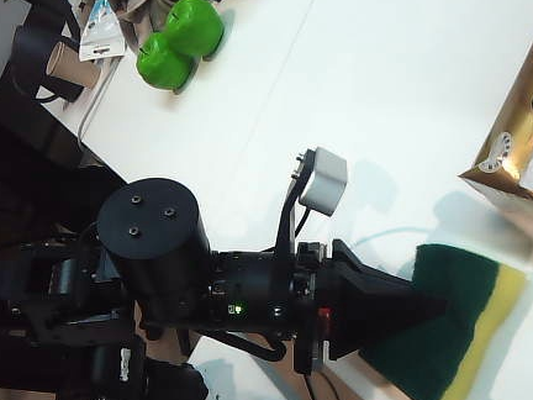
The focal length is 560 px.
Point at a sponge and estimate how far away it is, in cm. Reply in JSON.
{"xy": [433, 358], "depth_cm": 35.6}
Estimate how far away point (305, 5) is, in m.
0.652
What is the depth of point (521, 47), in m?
0.399
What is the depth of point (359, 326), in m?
0.368
